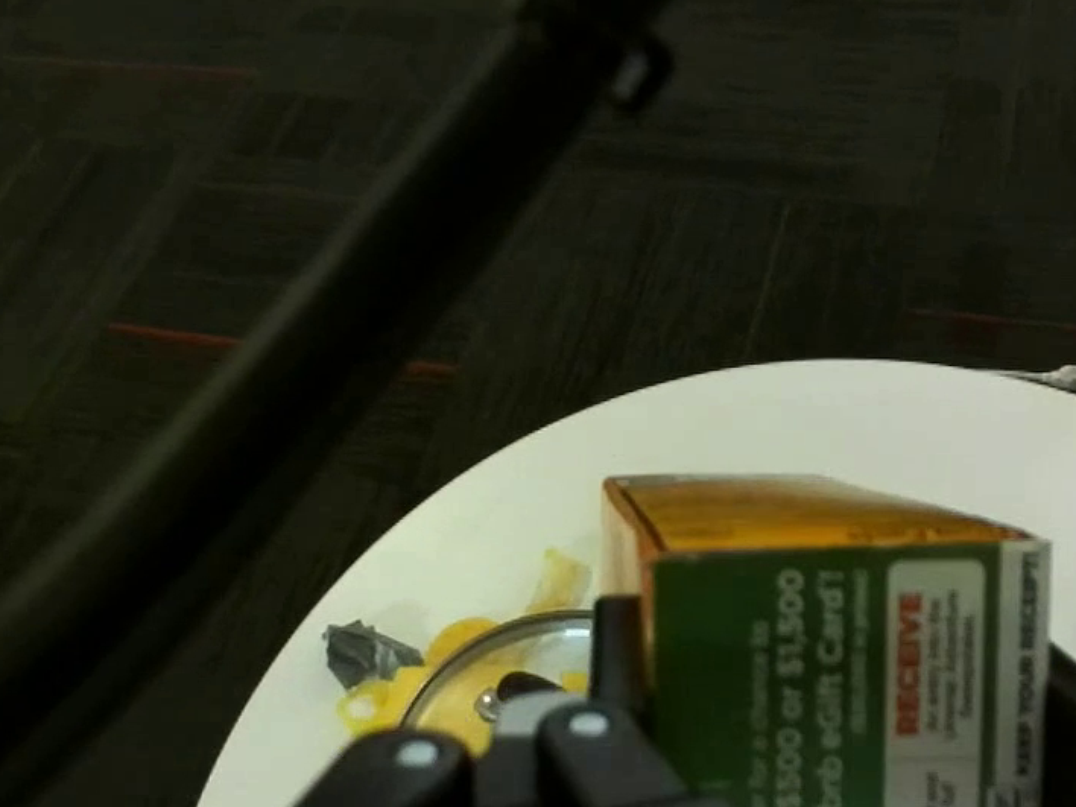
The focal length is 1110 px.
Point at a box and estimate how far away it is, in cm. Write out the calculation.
Pixel: (839, 598)
Edge pixels: (654, 694), (1043, 694)
Size in the image = 1043 − 654 = 389 px
Physical size ≈ 4.8 cm
Depth = focal length × physical size / size in the image = 1110 × 4.8 / 389 = 13.7 cm
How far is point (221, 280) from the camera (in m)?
1.840
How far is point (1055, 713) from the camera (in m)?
0.137
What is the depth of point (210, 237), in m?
1.899
